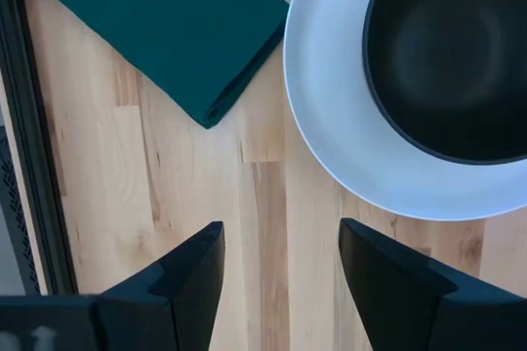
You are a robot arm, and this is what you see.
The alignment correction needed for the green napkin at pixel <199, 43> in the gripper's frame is 5.2 cm left and 7.2 cm up.
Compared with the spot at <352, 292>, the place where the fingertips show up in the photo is higher.
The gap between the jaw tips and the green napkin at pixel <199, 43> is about 19.9 cm.
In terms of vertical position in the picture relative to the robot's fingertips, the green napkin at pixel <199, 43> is further up.
